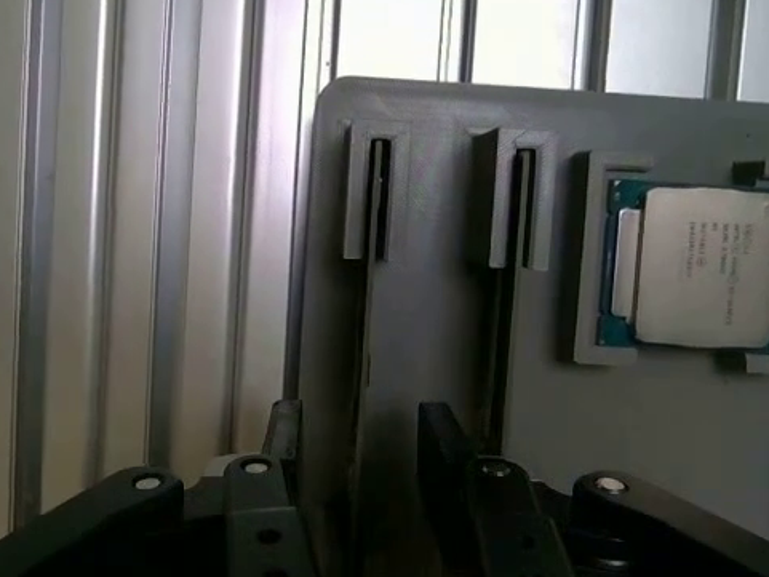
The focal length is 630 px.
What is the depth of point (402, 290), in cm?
17.9
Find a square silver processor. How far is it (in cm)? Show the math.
Pixel: (712, 277)
Edge pixels: (706, 348), (713, 189)
Span in the image = sqrt((713 - 706)^2 + (348 - 189)^2) = 159 px
Actual span ≈ 4.2 cm
Depth = focal length * actual span / span in the image = 630 * 4.2 / 159 = 16.6 cm
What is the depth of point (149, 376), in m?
0.188
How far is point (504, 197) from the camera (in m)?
0.157
